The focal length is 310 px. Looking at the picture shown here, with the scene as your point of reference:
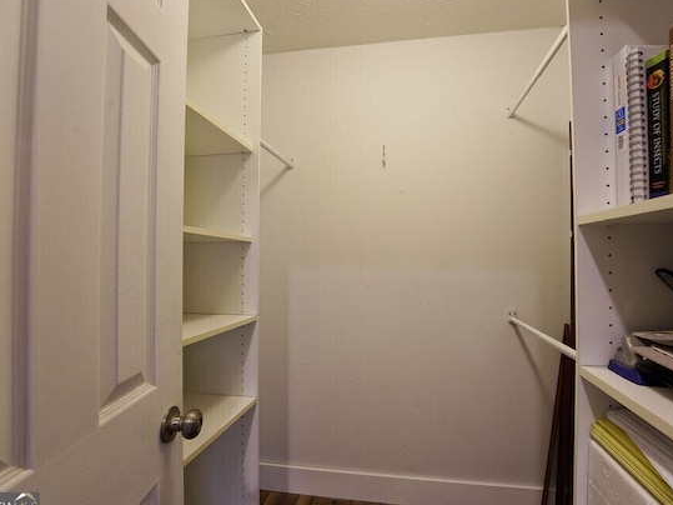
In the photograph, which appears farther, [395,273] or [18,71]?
[395,273]

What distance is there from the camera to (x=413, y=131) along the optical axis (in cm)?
161

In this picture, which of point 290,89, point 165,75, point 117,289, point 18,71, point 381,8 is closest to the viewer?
point 18,71

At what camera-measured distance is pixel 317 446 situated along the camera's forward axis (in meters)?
1.66

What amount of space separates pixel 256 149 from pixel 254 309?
633 mm

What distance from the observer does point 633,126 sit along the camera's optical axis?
608 mm

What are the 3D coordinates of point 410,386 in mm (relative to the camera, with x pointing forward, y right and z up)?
(1568, 388, -691)

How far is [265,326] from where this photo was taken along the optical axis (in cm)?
176

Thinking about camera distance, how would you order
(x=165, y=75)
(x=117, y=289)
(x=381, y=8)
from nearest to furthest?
(x=117, y=289), (x=165, y=75), (x=381, y=8)

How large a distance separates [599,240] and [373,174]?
1118 millimetres

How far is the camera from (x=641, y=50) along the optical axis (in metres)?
0.61

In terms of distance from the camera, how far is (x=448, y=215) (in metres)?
1.56

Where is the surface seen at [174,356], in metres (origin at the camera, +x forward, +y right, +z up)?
(0.71, -0.35, -0.23)

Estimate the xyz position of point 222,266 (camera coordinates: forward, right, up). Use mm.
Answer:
(1282, -449, -57)

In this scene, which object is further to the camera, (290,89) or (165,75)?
(290,89)

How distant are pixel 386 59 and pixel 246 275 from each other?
1.35m

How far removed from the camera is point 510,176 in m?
1.49

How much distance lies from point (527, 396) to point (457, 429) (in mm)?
377

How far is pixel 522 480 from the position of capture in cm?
142

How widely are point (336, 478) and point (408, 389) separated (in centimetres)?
60

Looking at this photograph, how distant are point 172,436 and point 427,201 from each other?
139 centimetres

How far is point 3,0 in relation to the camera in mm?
388

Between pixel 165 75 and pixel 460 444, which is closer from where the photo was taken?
pixel 165 75
